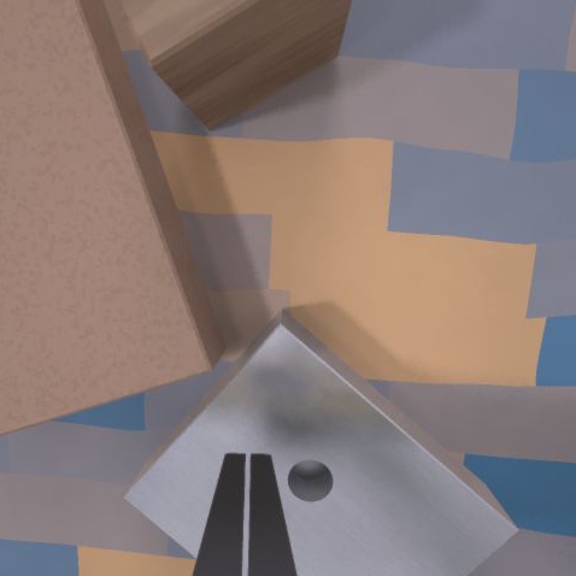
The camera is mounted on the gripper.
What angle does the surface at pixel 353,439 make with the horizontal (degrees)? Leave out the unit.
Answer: 0
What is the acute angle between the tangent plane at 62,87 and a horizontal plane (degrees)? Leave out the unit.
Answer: 0
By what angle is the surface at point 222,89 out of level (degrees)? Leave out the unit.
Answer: 90
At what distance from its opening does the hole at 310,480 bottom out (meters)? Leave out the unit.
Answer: 0.01
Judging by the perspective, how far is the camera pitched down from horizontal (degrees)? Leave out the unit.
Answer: 82
